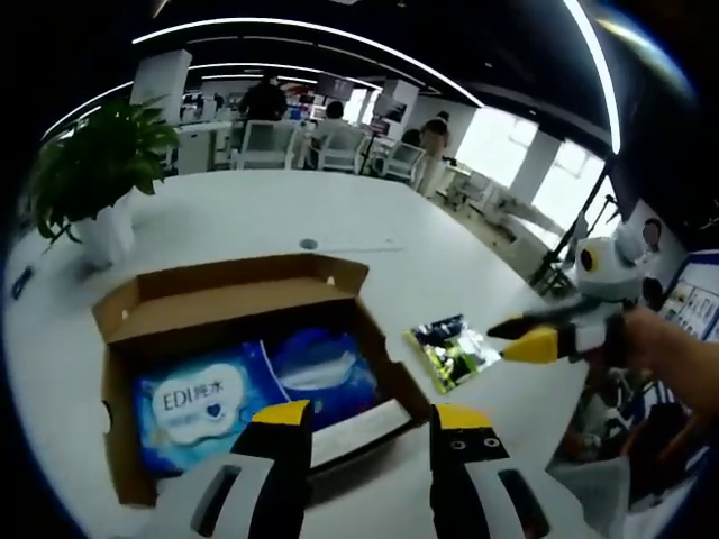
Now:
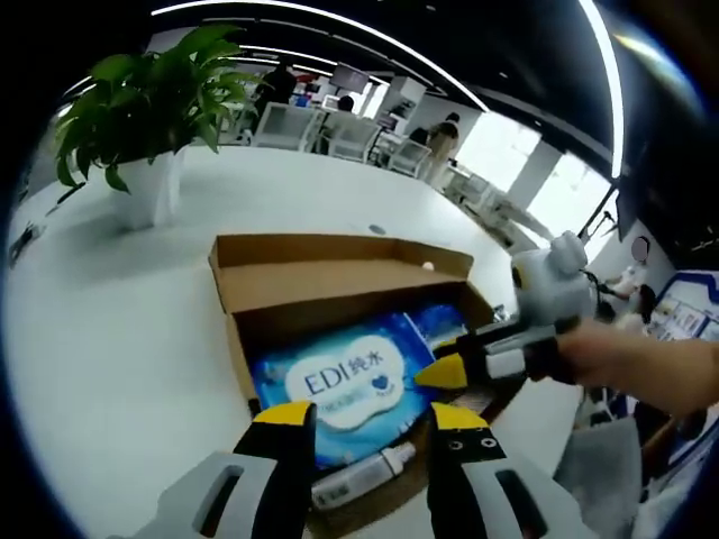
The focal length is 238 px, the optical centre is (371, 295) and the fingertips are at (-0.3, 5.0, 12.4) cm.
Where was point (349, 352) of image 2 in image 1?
[199, 378]
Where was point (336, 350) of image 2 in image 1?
[191, 375]
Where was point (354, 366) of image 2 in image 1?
[198, 392]
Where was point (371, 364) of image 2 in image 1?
[212, 391]
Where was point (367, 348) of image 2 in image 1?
[213, 376]
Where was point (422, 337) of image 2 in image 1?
[271, 367]
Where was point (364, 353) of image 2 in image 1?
[209, 380]
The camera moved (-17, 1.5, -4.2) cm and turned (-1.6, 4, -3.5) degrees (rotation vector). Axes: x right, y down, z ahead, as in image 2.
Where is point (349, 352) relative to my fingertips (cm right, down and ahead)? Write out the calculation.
Same point in image 1: (199, 378)
Lens distortion: too large to triangulate
Estimated depth ≈ 21.3 cm
Right of the camera = (x - centre x) × depth / focal length = (349 - 371) × 21.3 / 238 = -2.0 cm
Down from the camera = (y - centre y) × depth / focal length = (352 - 295) × 21.3 / 238 = 5.1 cm
From the fingertips = (right, down, depth) - fingertips = (-2.0, 5.1, 21.3) - (-0.3, 5.0, 12.4) = (-1.7, 0.1, 8.9) cm
Between the fingers? no
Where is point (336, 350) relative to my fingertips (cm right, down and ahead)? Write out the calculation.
Same point in image 1: (191, 375)
Lens distortion: too large to triangulate
Estimated depth ≈ 20.9 cm
Right of the camera ≈ -3.1 cm
Down from the camera ≈ 5.0 cm
From the fingertips = (right, down, depth) - fingertips = (-3.1, 5.0, 20.9) - (-0.3, 5.0, 12.4) = (-2.8, 0.0, 8.5) cm
Between the fingers? no
